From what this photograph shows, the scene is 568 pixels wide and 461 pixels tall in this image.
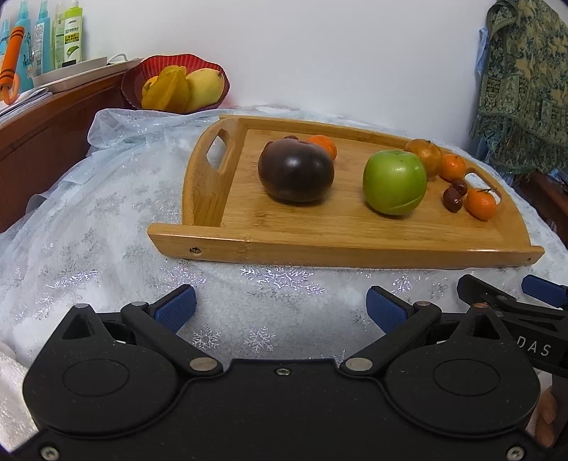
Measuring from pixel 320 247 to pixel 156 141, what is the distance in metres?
0.287

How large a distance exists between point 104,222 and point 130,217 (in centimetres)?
2.9

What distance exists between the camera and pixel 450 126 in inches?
25.87

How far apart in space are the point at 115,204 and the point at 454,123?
34.15 inches

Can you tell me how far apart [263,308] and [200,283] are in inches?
1.77

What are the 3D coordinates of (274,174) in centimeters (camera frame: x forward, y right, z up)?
(20.6, -0.6, 3.9)

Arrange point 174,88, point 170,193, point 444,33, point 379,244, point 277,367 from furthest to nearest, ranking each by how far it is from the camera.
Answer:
point 444,33, point 174,88, point 170,193, point 379,244, point 277,367

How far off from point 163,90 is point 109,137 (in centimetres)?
12.2

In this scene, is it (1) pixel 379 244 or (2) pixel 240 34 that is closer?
(1) pixel 379 244

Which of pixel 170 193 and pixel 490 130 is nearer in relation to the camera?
pixel 170 193

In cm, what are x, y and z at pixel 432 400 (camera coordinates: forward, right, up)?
(4.1, 3.3, -3.9)

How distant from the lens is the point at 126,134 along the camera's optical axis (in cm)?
32.6

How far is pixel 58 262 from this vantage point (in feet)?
0.531

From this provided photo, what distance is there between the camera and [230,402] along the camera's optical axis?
0.047 m

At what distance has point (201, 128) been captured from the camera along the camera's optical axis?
361mm

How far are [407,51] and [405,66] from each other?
0.044 meters

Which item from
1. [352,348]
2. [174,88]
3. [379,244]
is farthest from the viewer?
[174,88]

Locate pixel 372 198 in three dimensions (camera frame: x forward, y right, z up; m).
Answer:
(0.219, 0.077, 0.022)

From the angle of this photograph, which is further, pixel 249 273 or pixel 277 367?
pixel 249 273

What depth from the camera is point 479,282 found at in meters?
0.142

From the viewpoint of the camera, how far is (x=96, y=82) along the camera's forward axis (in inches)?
12.88

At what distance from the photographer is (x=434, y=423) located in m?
0.035

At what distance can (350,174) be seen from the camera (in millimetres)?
286
